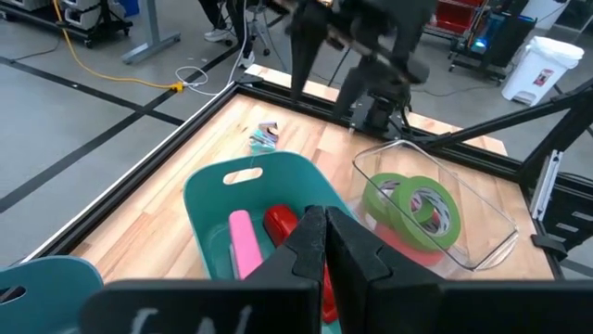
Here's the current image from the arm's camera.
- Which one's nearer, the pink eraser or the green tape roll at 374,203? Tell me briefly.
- Pretty sure it's the pink eraser.
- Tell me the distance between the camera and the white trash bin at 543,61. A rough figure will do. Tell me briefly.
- Somewhere near 299 centimeters.
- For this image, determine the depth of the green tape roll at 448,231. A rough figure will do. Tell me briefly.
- I'd estimate 47 centimeters.
